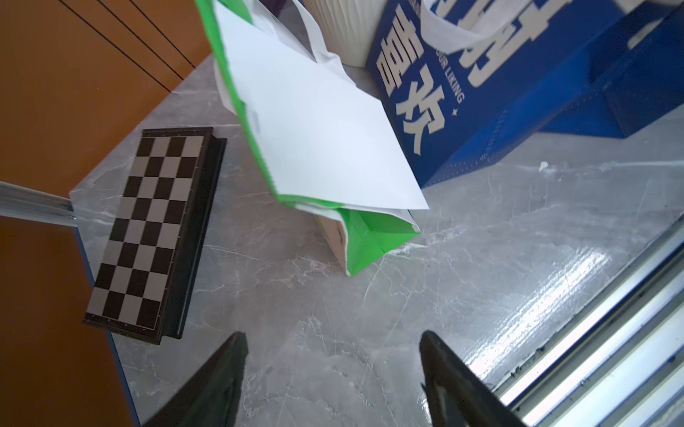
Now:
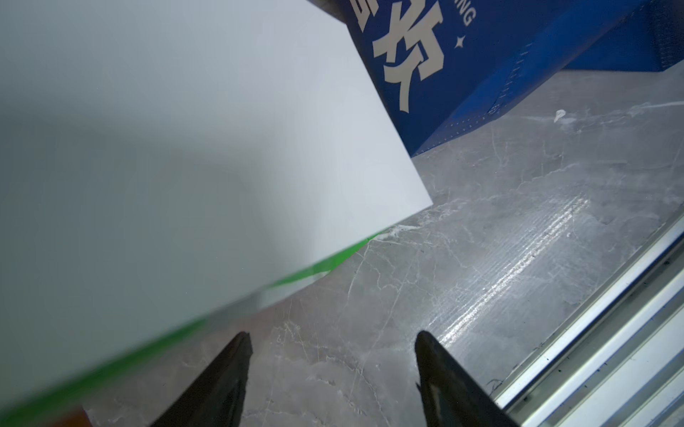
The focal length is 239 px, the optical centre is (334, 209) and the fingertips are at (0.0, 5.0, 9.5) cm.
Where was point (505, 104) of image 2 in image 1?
[492, 154]
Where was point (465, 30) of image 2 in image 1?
[458, 105]
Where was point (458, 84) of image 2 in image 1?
[454, 138]
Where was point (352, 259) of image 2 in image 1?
[369, 268]
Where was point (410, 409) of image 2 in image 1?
[412, 405]
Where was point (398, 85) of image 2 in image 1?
[413, 136]
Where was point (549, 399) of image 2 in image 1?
[536, 408]
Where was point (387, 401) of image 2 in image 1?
[392, 395]
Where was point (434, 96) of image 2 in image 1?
[438, 144]
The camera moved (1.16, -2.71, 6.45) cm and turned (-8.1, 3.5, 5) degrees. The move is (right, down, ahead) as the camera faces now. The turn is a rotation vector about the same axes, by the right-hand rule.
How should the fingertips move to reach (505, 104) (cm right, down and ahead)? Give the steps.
Same point in image 1: (492, 154)
Lens distortion: small
Without the rotation = (492, 154) rotated by (8.1, -3.5, -5) degrees = (472, 106)
Disparity in x = 472 - 505 = -33 px
Pixels from centre = 472 - 334 = 138 px
Depth = (focal length * move right - pixels from centre * move ahead) / disparity = (239 * 1.16 - 138 * 6.45) / (-33) = (277.24 - 890.1) / (-33) = -612.86 / (-33) = 18.6 cm
Right of the camera ~ 13.3 cm
Down from the camera ~ -7.7 cm
Offset = (right, down, depth) - fingertips = (13.3, -7.7, 18.6) - (0.0, 5.0, 9.5) = (13.3, -12.7, 9.1) cm
Would the fingertips close on that exact spot? no
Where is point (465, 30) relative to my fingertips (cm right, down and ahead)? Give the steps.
Same point in image 1: (458, 105)
Lens distortion: small
Without the rotation = (458, 105) rotated by (8.1, -3.5, -5) degrees = (437, 55)
Disparity in x = 437 - 465 = -28 px
Pixels from centre = 437 - 334 = 103 px
Depth = (focal length * move right - pixels from centre * move ahead) / disparity = (239 * 1.16 - 103 * 6.45) / (-28) = (277.24 - 664.35) / (-28) = -387.11 / (-28) = 13.8 cm
Right of the camera ~ 7.5 cm
Down from the camera ~ -9.7 cm
Offset = (right, down, depth) - fingertips = (7.5, -9.7, 13.8) - (0.0, 5.0, 9.5) = (7.5, -14.7, 4.3) cm
Would the fingertips close on that exact spot? no
